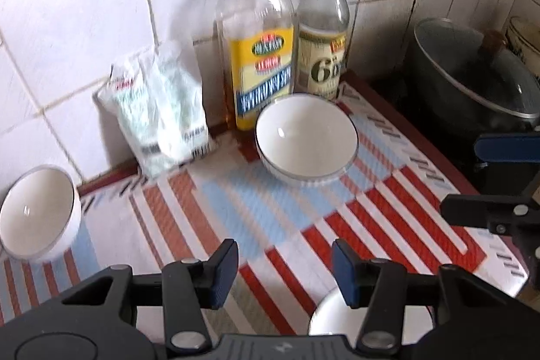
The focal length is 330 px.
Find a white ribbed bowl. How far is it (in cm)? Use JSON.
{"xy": [306, 140], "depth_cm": 40.1}
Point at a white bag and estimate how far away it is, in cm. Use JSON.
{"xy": [158, 110], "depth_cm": 34.4}
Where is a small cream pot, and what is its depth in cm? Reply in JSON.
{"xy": [539, 48], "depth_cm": 55.9}
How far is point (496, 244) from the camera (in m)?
0.359
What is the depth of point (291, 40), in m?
0.335
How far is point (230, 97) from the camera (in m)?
0.382
